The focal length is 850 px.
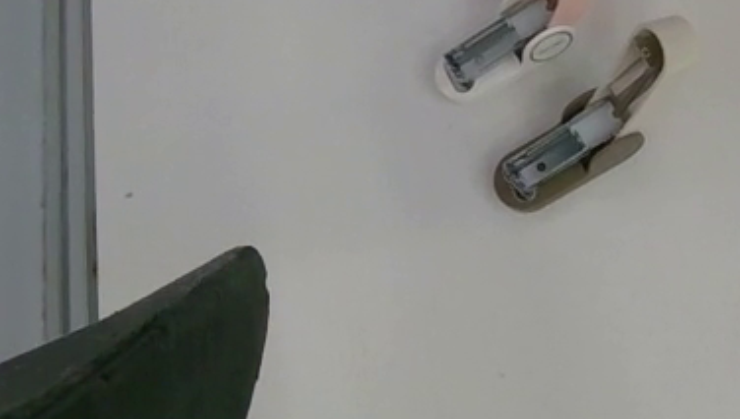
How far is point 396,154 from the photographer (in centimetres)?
39.4

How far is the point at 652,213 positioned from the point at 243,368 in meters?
0.24

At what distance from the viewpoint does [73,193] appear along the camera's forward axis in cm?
48.7

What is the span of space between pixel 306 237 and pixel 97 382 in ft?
1.00

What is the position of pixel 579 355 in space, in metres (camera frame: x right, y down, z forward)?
(0.086, 0.060, 0.341)

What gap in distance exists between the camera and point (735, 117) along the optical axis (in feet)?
1.10

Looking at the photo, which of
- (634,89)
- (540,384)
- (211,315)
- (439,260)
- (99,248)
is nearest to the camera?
(211,315)

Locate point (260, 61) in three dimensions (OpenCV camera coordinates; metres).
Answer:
(-0.052, -0.073, 0.434)

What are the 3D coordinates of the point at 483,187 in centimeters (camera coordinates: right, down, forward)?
(5.1, -1.0, 37.4)

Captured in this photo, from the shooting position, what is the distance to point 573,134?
1.126 feet

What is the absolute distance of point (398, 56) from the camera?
1.331ft

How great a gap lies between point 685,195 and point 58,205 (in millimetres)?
339

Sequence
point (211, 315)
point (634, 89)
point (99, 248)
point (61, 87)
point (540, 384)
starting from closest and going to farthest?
1. point (211, 315)
2. point (634, 89)
3. point (540, 384)
4. point (99, 248)
5. point (61, 87)

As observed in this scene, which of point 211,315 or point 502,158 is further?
point 502,158

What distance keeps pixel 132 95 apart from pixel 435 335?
0.21 metres

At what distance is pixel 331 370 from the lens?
383 mm

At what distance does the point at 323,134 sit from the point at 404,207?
0.184 feet

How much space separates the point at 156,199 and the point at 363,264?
0.12 meters

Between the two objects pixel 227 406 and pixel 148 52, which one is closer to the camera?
pixel 227 406

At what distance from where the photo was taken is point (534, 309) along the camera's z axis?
0.35 m

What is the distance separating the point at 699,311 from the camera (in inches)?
12.81

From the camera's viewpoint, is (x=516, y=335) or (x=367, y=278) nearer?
(x=516, y=335)

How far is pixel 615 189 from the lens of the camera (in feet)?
1.15
